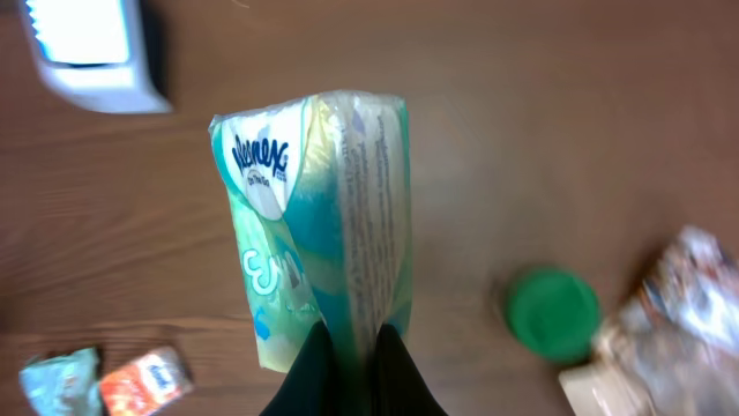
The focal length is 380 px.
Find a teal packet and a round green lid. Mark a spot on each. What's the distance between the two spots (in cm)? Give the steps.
Teal packet: pixel (312, 151), depth ≈ 7.0 cm
Round green lid: pixel (552, 310), depth ≈ 27.7 cm
Gap in the image plane ≈ 17.2 cm
Depth gap = 27.7 − 7.0 = 20.7 cm
Total distance = √(gap in the image plane² + depth gap²) = √(17.2² + 20.7²) = 26.9 cm
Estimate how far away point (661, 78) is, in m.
0.347
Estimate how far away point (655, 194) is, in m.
0.344
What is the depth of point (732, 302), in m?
0.289
